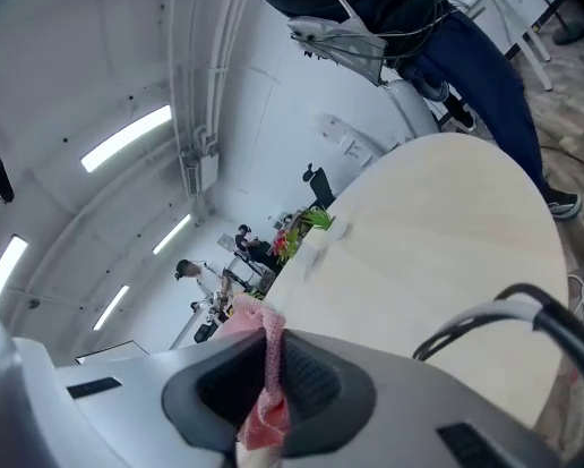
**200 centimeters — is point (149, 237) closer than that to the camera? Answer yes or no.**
No.

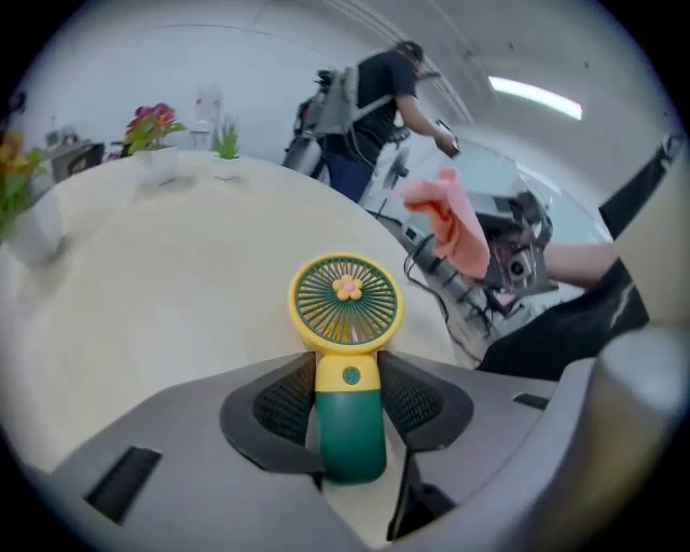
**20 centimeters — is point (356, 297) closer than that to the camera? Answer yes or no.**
Yes.

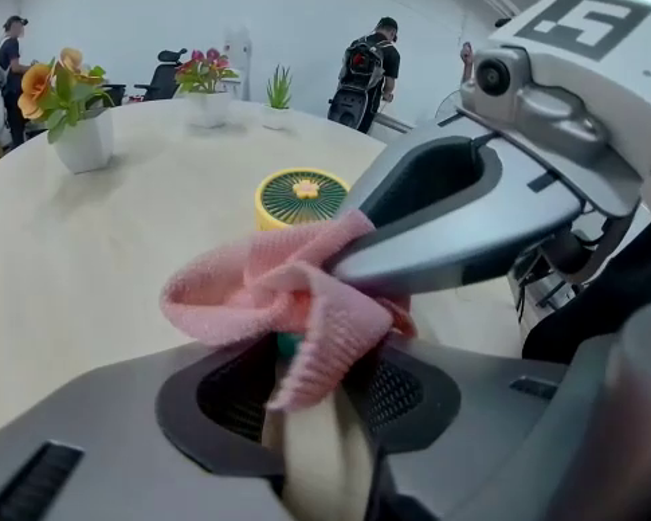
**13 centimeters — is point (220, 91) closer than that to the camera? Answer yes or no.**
No.

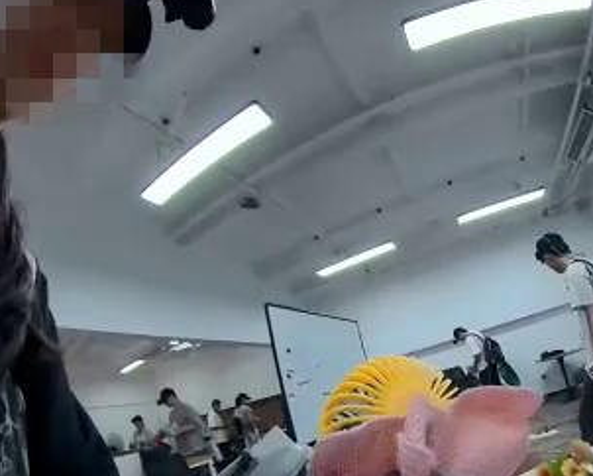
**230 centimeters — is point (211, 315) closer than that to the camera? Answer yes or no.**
No.

